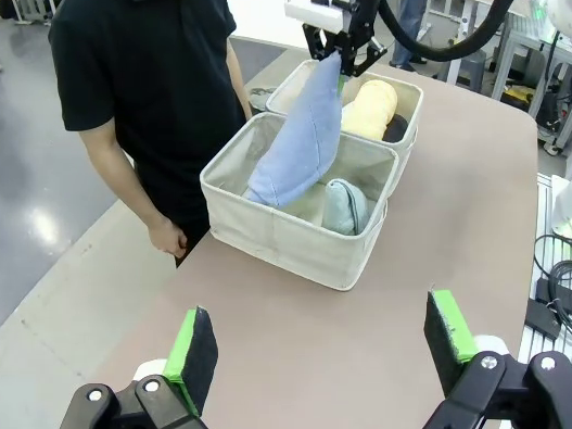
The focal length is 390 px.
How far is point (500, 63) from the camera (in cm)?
204.5
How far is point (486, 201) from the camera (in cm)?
75.5
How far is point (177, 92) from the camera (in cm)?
70.4
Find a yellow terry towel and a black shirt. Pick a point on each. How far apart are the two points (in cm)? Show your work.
Yellow terry towel: pixel (367, 116), depth ≈ 72.7 cm
Black shirt: pixel (140, 45), depth ≈ 60.3 cm
Gap in the image plane ≈ 41.5 cm
Depth gap = 72.7 - 60.3 = 12.4 cm
Distance = sqrt(gap in the image plane^2 + depth gap^2) = sqrt(41.5^2 + 12.4^2) = 43.3 cm
